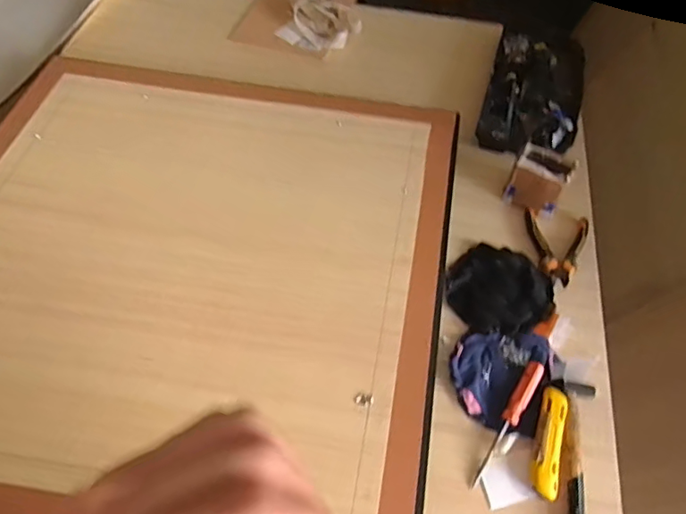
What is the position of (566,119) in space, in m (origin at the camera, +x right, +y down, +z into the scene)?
(0.406, -0.250, 0.957)

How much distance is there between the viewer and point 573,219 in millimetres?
850

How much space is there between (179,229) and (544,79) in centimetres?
73.7

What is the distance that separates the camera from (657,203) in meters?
1.508

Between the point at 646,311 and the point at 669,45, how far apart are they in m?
0.824

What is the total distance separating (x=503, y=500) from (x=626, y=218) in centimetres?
124.1

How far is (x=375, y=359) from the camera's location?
68.4 centimetres

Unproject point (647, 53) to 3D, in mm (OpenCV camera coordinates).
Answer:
(964, -647, 1652)

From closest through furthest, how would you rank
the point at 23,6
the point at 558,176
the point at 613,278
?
the point at 558,176 → the point at 23,6 → the point at 613,278

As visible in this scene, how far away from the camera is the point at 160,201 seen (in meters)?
0.846

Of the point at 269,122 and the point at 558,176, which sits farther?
the point at 269,122

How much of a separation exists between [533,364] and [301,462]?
31.8 centimetres

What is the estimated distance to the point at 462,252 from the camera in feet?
2.724

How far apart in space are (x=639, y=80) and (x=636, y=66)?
0.055 metres

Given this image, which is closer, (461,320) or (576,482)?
(576,482)

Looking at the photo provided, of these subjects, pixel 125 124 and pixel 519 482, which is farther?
pixel 125 124

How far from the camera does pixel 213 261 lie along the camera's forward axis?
2.608 ft

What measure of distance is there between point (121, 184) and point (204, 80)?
26.2cm

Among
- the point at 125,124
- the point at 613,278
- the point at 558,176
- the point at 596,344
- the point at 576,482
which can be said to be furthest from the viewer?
the point at 613,278

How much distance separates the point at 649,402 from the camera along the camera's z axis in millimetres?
1306

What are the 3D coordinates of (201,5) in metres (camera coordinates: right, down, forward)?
(-0.297, -0.531, 1.172)

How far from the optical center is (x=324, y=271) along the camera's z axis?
0.784m

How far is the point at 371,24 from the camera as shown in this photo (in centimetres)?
113.7
